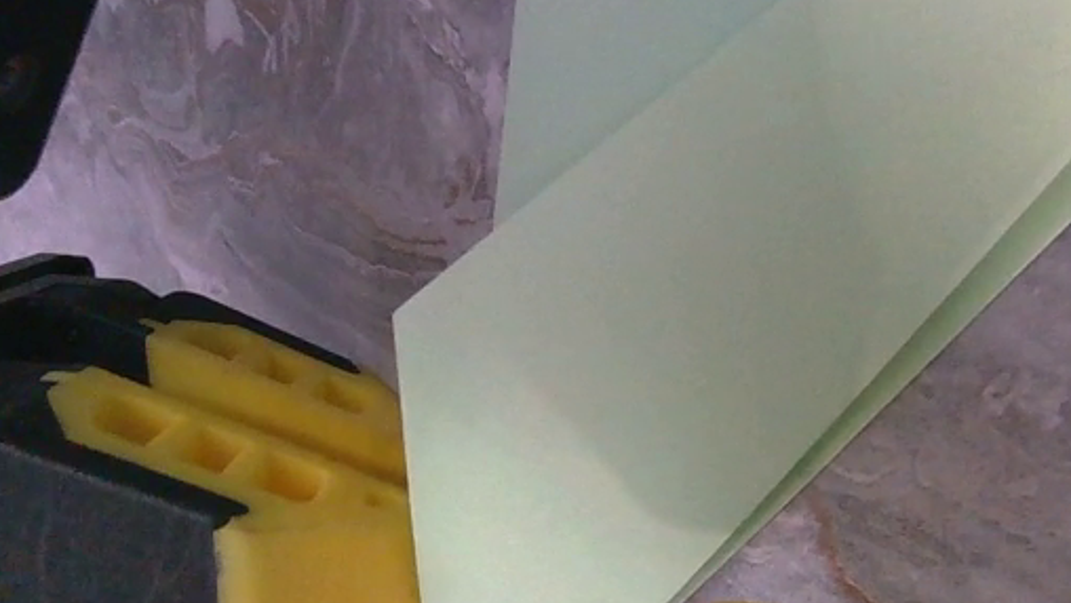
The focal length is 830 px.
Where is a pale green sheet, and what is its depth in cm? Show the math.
Position in the image: (698, 313)
Edge pixels: (701, 68), (953, 332)
Apparent size = √((953 − 701)² + (332 − 68)²) = 365 px
True size ≈ 4.0 cm
Distance from the camera = focal length × true size ÷ apparent size = 830 × 4.0 ÷ 365 = 9.1 cm
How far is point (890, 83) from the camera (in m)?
0.08
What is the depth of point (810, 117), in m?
0.09
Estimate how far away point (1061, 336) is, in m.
0.08
